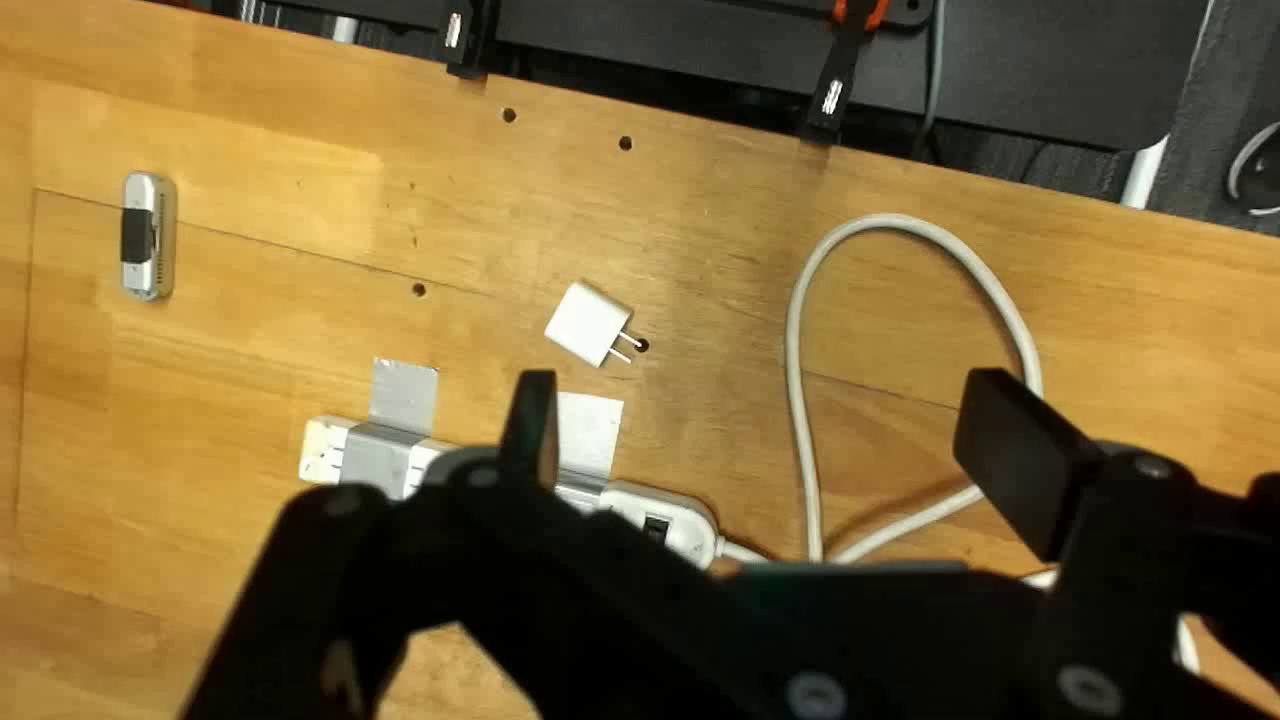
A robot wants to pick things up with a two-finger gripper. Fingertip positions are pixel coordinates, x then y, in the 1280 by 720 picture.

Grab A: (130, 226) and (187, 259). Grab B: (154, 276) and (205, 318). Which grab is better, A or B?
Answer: A

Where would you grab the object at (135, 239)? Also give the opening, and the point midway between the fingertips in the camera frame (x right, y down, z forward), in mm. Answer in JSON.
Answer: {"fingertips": [[115, 255], [202, 222]], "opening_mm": 74, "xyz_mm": [-346, -89, 525]}

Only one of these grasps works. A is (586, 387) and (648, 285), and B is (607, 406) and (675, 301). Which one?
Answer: A

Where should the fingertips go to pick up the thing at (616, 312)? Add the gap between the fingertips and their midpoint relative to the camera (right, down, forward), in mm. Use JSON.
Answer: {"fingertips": [[553, 296], [633, 347]], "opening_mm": 64, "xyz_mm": [-33, -28, 490]}

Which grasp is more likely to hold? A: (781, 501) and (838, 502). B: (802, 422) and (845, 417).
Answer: A

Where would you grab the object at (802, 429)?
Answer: [[776, 434], [826, 429]]

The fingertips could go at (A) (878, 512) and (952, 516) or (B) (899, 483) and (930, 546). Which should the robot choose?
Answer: B

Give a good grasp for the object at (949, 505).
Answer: [[902, 496], [923, 534]]

